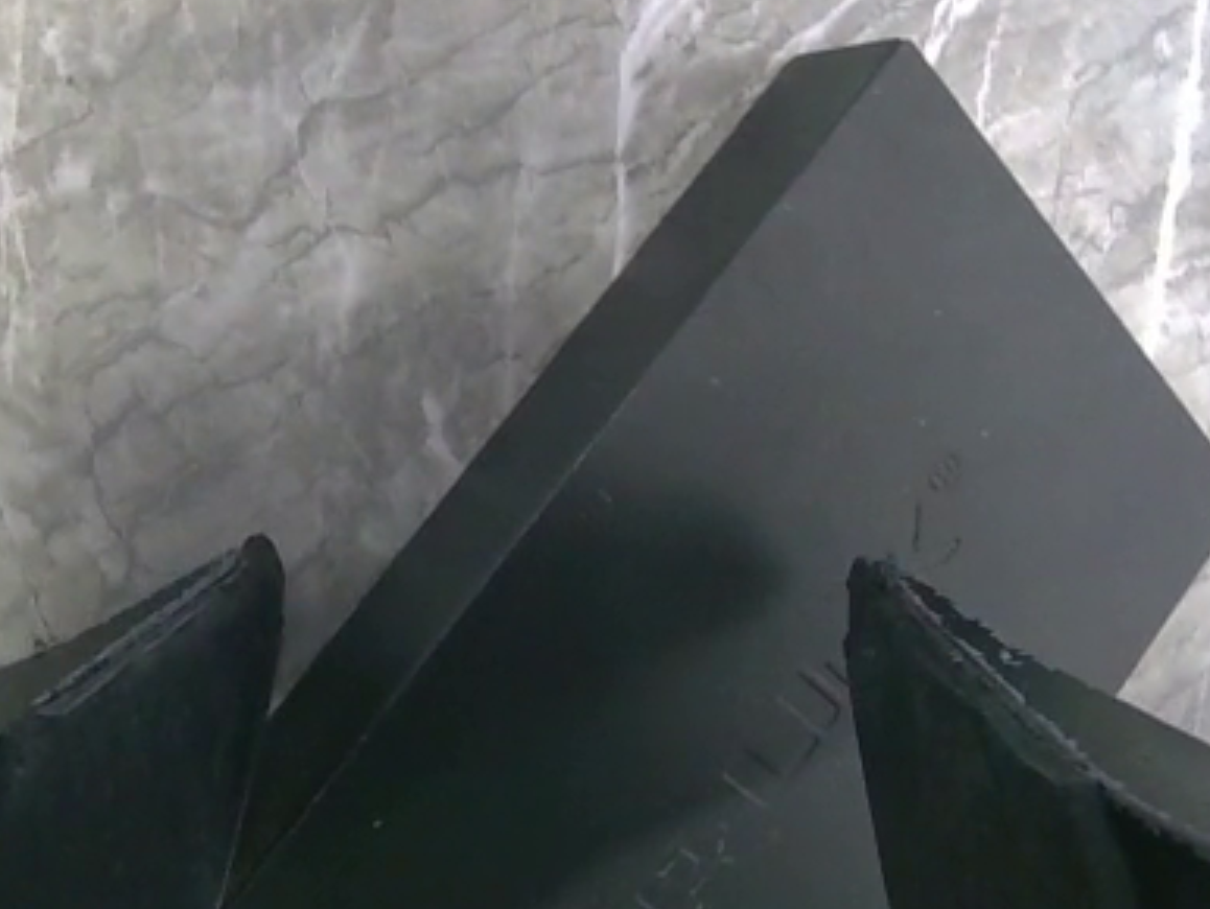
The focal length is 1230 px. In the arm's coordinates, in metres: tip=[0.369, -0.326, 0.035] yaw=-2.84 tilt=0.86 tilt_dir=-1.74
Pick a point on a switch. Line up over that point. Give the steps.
Switch: at (804, 615)
Spot straight below the gripper: (558, 579)
Gap right in the picture ≈ 0.031 m
Gap up in the picture ≈ -0.007 m
Picture right, in the arm's axes = (cos(yaw), sin(yaw)) = (cos(-2.84), sin(-2.84)) = (-0.955, -0.297)
Picture up, in the arm's axes = (-sin(yaw), cos(yaw)) = (0.297, -0.955)
Move = gap right × picture right + gap up × picture up = 0.031 × (-0.955, -0.297) + (-0.007) × (0.297, -0.955) = (-0.032, -0.003) m
New position = tip + move = (0.369, -0.326) + (-0.032, -0.003) = (0.337, -0.329) m
Length of the move = √((-0.032)² + (-0.003)²) = 0.032 m
Lined up to begin with (within 0.02 m)? 0.032 ≥ 0.02, so no
